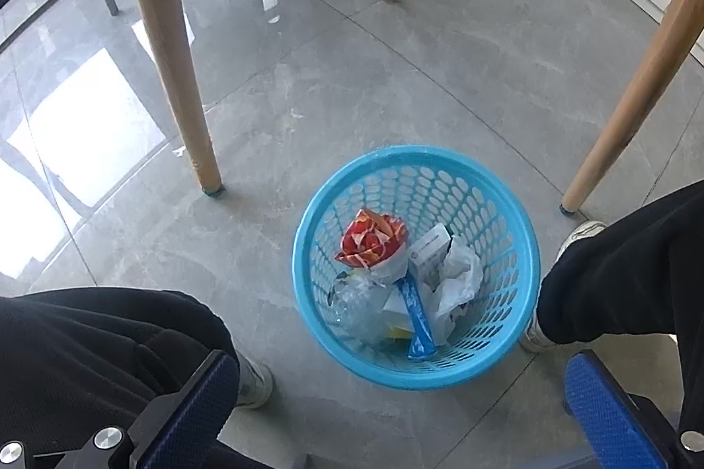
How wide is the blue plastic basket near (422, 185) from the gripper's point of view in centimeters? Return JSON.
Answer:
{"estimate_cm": 26.8}
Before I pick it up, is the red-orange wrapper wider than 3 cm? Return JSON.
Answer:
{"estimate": true}
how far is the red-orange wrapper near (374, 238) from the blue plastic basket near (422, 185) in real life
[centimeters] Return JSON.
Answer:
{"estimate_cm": 9.3}
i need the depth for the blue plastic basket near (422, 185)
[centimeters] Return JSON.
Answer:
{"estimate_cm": 52.4}
